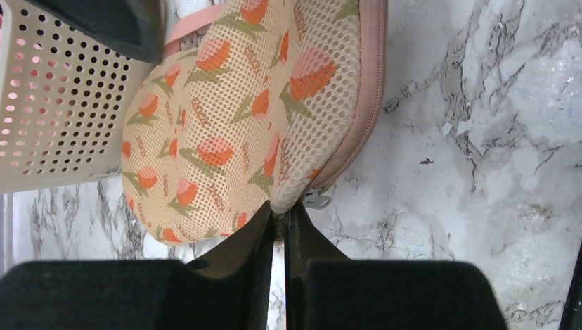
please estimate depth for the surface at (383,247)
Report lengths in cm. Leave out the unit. 23.0
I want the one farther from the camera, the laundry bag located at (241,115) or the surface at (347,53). laundry bag located at (241,115)
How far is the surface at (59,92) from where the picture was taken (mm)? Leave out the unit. 257
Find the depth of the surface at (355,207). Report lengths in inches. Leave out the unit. 9.4
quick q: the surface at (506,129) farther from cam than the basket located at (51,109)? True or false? False.
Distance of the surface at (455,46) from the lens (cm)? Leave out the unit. 20.1
